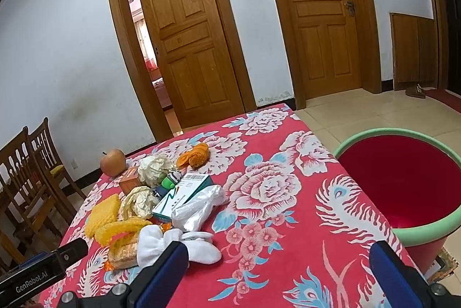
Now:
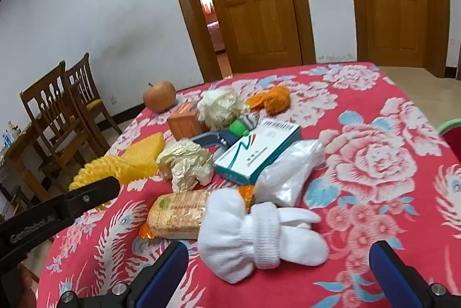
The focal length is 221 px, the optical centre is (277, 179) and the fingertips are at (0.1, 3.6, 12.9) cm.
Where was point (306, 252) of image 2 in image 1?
[199, 253]
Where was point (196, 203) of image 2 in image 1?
[136, 239]
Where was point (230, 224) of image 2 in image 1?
[151, 242]
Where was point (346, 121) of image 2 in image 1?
[249, 163]
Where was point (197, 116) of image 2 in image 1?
[139, 178]
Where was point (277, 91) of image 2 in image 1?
[198, 148]
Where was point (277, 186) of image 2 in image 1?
[184, 220]
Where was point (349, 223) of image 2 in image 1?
[241, 237]
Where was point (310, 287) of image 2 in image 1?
[214, 283]
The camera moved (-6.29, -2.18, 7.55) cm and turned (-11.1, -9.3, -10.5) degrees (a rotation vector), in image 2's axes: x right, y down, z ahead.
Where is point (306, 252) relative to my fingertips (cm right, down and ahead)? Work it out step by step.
Match in image 1: (199, 253)
Lens distortion: too large to triangulate
Depth ≈ 13.8 cm
Right of the camera ≈ 1.9 cm
Down from the camera ≈ 4.7 cm
From the fingertips = (right, down, depth) - fingertips = (1.9, 4.7, 13.8) - (0.1, 3.6, 12.9) = (1.8, 1.1, 0.9) cm
Between the fingers? maybe
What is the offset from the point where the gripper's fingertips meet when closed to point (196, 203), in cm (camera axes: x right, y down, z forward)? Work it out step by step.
Match in image 1: (136, 239)
Lens distortion: too large to triangulate
Depth ≈ 17.6 cm
Right of the camera ≈ -6.9 cm
Down from the camera ≈ 1.9 cm
From the fingertips = (right, down, depth) - fingertips = (-6.9, 1.9, 17.6) - (0.1, 3.6, 12.9) = (-7.0, -1.7, 4.7) cm
Between the fingers? no
